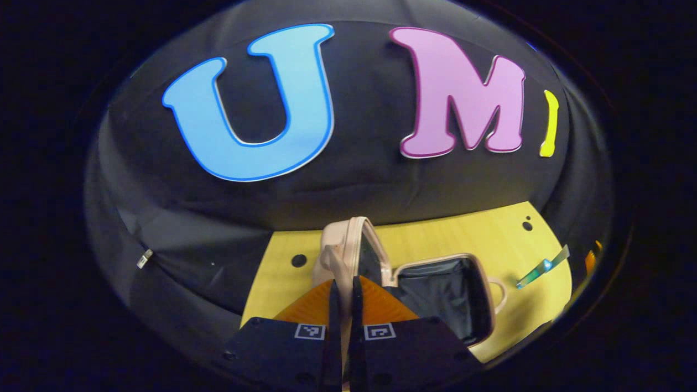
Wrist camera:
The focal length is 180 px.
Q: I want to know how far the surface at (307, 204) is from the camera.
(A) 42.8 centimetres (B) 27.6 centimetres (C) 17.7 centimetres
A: A
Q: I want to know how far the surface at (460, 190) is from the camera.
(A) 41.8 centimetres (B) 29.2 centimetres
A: A
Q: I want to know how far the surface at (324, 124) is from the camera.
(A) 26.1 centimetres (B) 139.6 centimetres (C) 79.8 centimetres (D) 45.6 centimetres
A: A
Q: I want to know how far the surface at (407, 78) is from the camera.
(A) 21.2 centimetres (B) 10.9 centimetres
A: A
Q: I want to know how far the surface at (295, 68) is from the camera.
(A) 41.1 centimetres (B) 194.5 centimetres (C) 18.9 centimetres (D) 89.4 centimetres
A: C
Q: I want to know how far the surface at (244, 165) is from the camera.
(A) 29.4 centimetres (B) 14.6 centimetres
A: A
